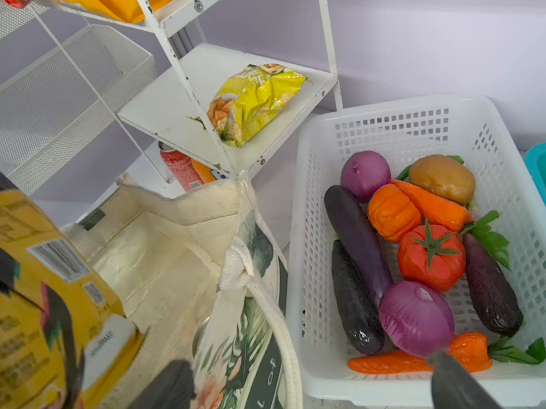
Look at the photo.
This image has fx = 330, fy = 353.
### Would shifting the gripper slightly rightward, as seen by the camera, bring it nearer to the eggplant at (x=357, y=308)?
yes

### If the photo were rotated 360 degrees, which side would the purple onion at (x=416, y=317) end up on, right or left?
right

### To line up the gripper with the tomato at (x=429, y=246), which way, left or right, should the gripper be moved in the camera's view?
right

